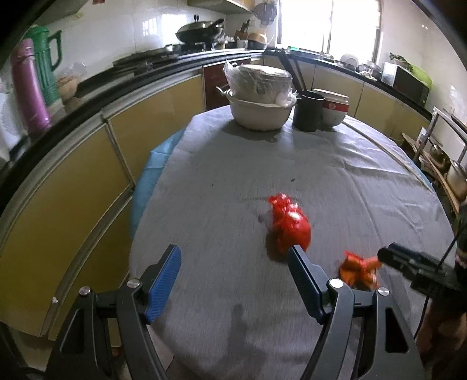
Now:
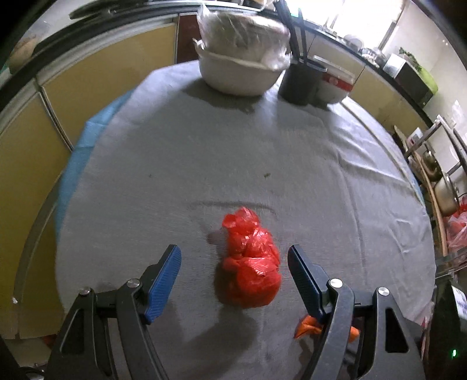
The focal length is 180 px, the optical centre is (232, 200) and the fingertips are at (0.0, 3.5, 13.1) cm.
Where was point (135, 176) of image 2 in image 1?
[200, 185]
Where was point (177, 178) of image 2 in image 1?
[231, 185]
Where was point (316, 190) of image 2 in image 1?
[329, 185]
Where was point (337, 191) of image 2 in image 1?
[346, 185]
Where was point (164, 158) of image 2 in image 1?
[219, 173]
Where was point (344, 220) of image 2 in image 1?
[354, 203]
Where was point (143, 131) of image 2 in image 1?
[199, 157]
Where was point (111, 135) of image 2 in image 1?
[176, 160]
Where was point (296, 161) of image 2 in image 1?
[311, 169]
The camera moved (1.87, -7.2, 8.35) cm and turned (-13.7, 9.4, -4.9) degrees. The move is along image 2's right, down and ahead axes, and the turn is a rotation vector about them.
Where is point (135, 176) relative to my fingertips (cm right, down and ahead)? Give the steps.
In image 1: (200, 185)
Lens distortion: significant, but it mostly cancels in the depth
With the camera's turn undone = (200, 185) rotated by (13.7, -9.4, 4.9) degrees = (169, 134)
Parallax in y = 134 − 176 = -42 px
Pixels from centre = 134 − 200 = -66 px
Depth = (focal length × move down − pixels from centre × move ahead) / parallax = (180 × (-7.2) − (-66) × 8.35) / (-42) = (-1296 − (-551.1)) / (-42) = -744.9 / (-42) = 17.7 cm
Right of the camera ≈ -10.7 cm
Down from the camera ≈ -2.7 cm
Offset = (right, down, depth) − fingertips = (-10.7, -2.7, 17.7) − (0.0, 3.5, 13.1) = (-10.7, -6.2, 4.6) cm
Is that point where the fingertips would close? no
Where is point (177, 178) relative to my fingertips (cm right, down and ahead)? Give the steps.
In image 1: (231, 185)
Lens distortion: small
With the camera's turn undone = (231, 185) rotated by (13.7, -9.4, 4.9) degrees = (204, 138)
Parallax in y = 138 − 178 = -40 px
Pixels from centre = 138 − 200 = -62 px
Depth = (focal length × move down − pixels from centre × move ahead) / parallax = (180 × (-7.2) − (-62) × 8.35) / (-40) = (-1296 − (-517.7)) / (-40) = -778.3 / (-40) = 19.5 cm
Right of the camera ≈ -6.3 cm
Down from the camera ≈ -2.5 cm
Offset = (right, down, depth) − fingertips = (-6.3, -2.5, 19.5) − (0.0, 3.5, 13.1) = (-6.3, -6.0, 6.4) cm
Is that point where the fingertips would close? no
